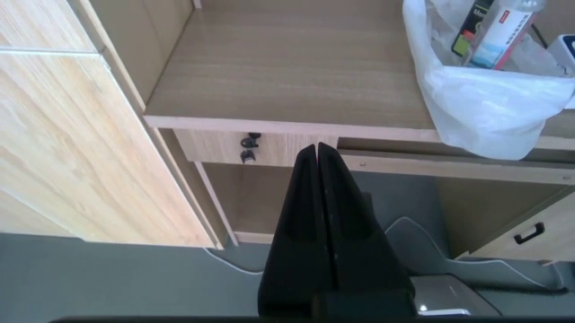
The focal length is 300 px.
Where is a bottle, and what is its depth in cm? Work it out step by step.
Location: (508, 21)
Edge pixels: (484, 18), (517, 41)
Span in the image = √((517 − 484)² + (41 − 18)²) = 40 px
Real span ≈ 5.5 cm
Depth = focal length × real span ÷ span in the image = 300 × 5.5 ÷ 40 = 41.2 cm
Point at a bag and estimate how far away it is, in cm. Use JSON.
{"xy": [491, 106], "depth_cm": 38.3}
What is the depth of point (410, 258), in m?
1.05
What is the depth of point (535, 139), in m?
0.42
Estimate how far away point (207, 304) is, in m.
0.98
